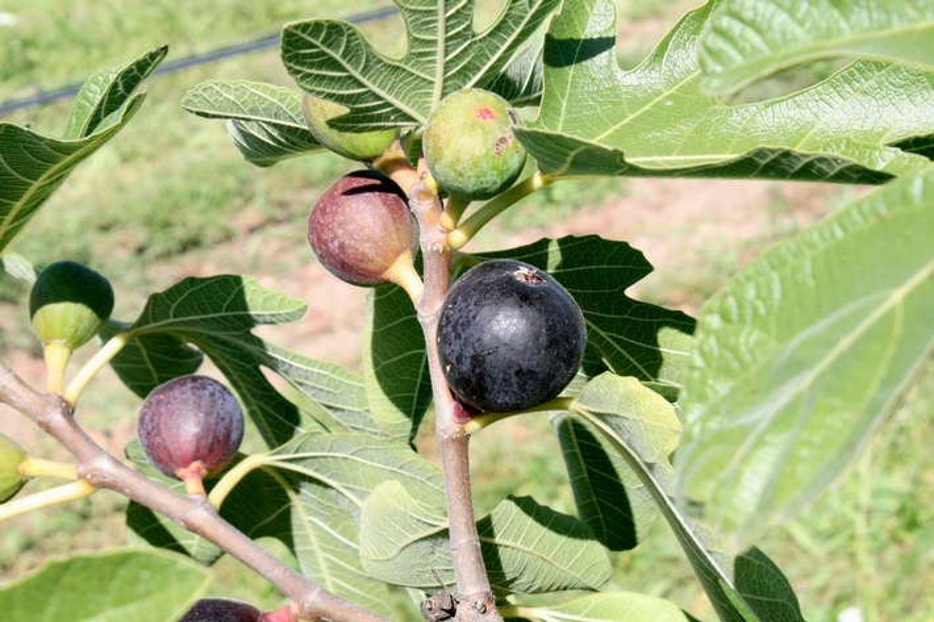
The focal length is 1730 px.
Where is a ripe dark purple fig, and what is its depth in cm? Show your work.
Position in the image: (509, 337)
Endpoints: (503, 412), (516, 261)
Apparent size = sqrt((516 - 503)^2 + (412 - 261)^2) = 152 px
Physical size: about 4.6 cm
Depth = focal length * physical size / apparent size = 1730 * 4.6 / 152 = 52.4 cm
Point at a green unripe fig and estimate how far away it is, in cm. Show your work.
Position in the image: (472, 145)
Endpoints: (466, 88), (480, 199)
Apparent size = sqrt((480 - 466)^2 + (199 - 88)^2) = 112 px
Physical size: about 3.4 cm
Depth = focal length * physical size / apparent size = 1730 * 3.4 / 112 = 52.5 cm
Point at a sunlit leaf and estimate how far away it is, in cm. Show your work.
Position in the image: (255, 119)
Endpoints: (192, 88), (321, 149)
Apparent size = sqrt((321 - 192)^2 + (149 - 88)^2) = 143 px
Physical size: about 4.8 cm
Depth = focal length * physical size / apparent size = 1730 * 4.8 / 143 = 58.1 cm
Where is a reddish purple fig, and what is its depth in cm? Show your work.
Position in the image: (363, 229)
Endpoints: (354, 172), (371, 286)
Apparent size = sqrt((371 - 354)^2 + (286 - 172)^2) = 115 px
Physical size: about 3.8 cm
Depth = focal length * physical size / apparent size = 1730 * 3.8 / 115 = 57.2 cm
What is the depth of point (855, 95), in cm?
53.6
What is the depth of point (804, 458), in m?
0.395
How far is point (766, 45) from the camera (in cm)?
42.0
